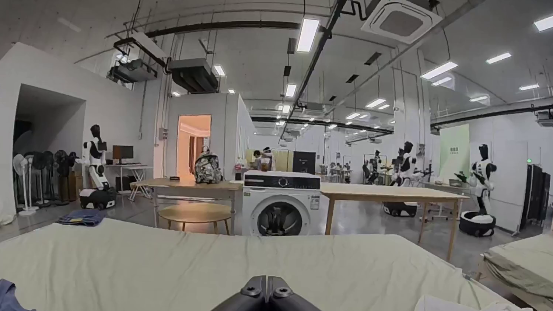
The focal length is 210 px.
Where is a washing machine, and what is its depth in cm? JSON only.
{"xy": [281, 203], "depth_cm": 157.3}
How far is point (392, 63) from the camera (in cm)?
537.2
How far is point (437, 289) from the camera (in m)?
0.487
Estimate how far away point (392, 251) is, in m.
0.832
